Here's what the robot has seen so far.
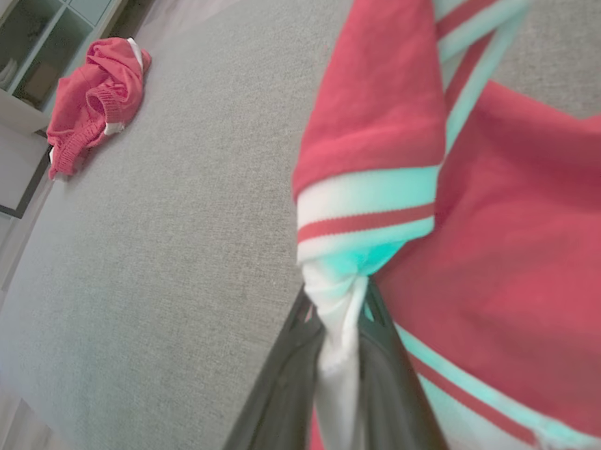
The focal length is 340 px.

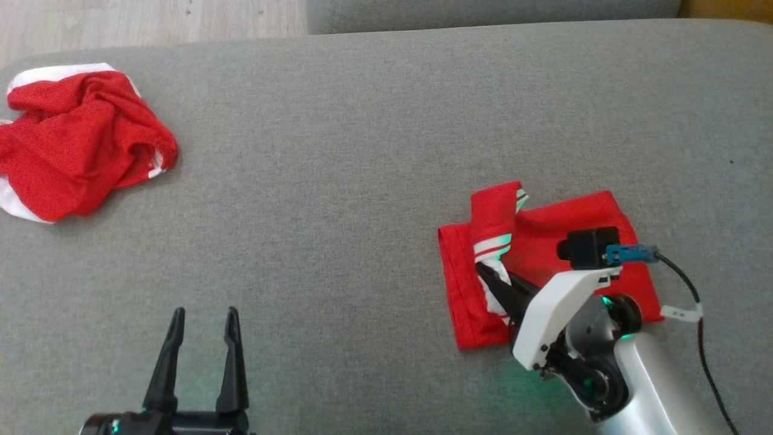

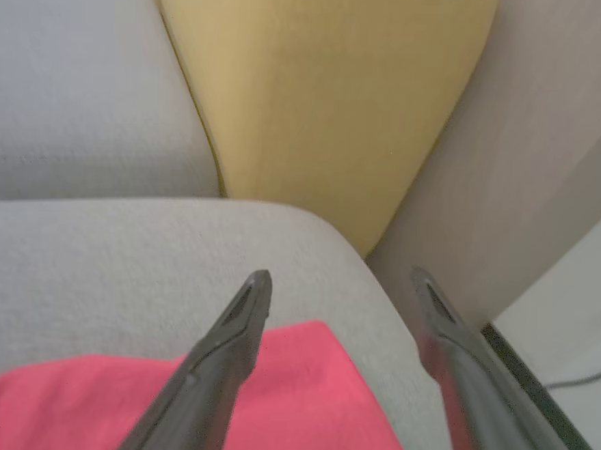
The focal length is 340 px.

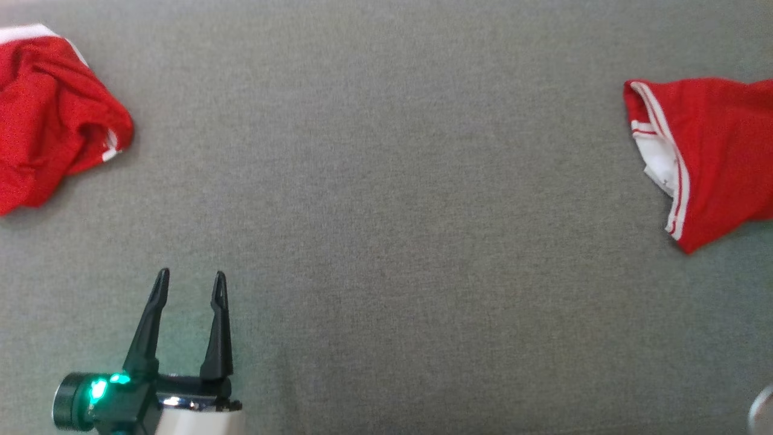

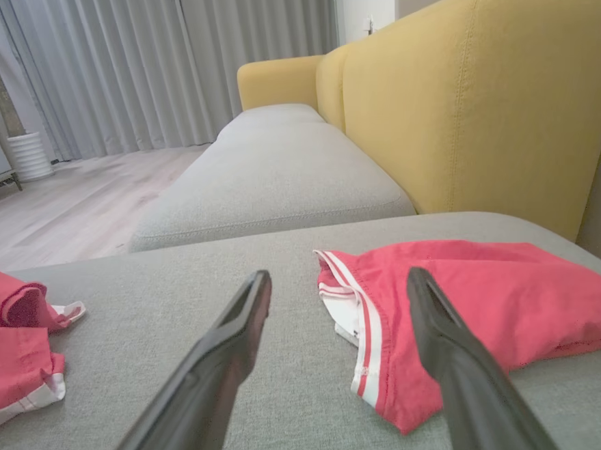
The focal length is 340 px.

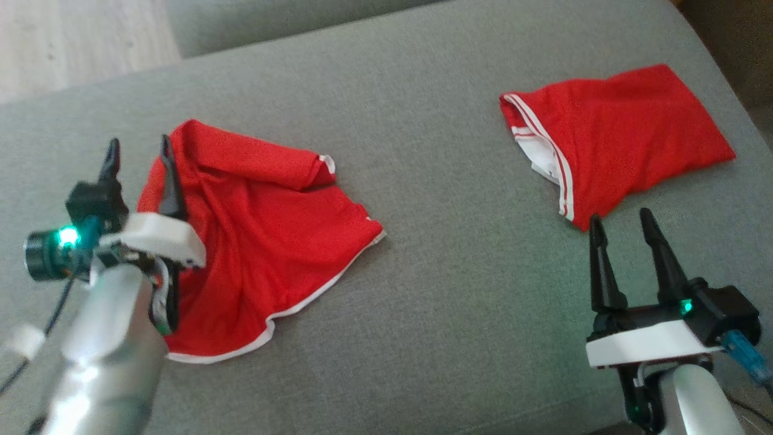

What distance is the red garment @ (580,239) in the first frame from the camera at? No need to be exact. 9 cm
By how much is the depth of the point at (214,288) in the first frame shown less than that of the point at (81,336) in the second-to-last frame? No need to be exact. 9 cm
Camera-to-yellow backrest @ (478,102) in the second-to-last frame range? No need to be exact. 52 cm
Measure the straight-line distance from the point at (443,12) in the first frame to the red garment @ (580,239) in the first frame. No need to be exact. 7 cm
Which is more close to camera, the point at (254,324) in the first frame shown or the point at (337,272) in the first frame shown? the point at (337,272) in the first frame shown
